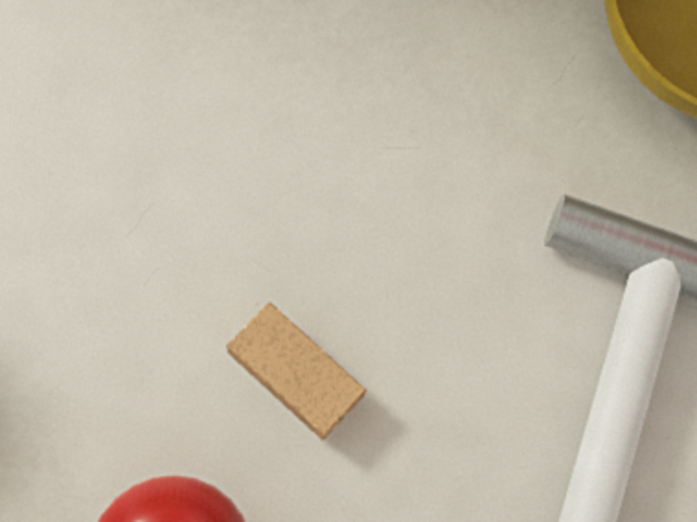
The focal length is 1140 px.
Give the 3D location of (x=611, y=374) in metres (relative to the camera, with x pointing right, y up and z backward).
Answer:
(0.121, -0.052, -0.520)

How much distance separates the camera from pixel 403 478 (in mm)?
521

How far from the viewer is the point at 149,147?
0.56 metres

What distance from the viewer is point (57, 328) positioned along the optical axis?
1.737 feet

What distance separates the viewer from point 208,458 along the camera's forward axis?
20.38 inches

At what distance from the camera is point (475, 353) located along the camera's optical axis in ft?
1.77

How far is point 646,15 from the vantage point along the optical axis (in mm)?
590

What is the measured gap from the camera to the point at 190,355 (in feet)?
1.74

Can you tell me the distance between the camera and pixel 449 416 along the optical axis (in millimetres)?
530
